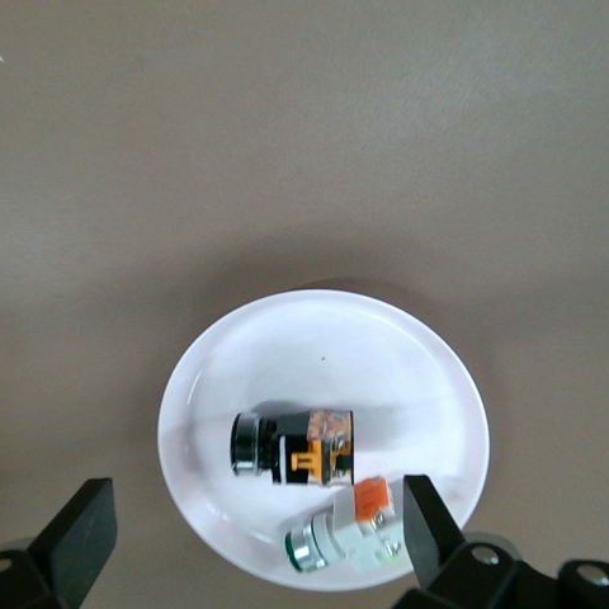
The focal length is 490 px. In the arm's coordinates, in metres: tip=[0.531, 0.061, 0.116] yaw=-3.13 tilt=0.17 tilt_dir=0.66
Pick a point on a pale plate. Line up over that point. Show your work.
Pale plate: pixel (292, 352)
Going straight down, the gripper lands at: (297, 365)
Error right in the picture: about -0.003 m
Error up in the picture: about 0.008 m
Picture right, in the arm's axes = (cos(yaw), sin(yaw)) = (cos(-3.13), sin(-3.13)) = (-1.000, -0.012)
Picture up, in the arm's axes = (-sin(yaw), cos(yaw)) = (0.012, -1.000)
Move = error right * picture right + error up * picture up = -0.003 * (-1.000, -0.012) + 0.008 * (0.012, -1.000) = (0.003, -0.008) m
Goal = tip + move = (0.531, 0.061) + (0.003, -0.008) = (0.534, 0.053) m
Distance to move = sqrt(0.003^2 + (-0.008)^2) = 0.009 m
Already lined up (within 0.02 m)? 0.009 < 0.02, so yes
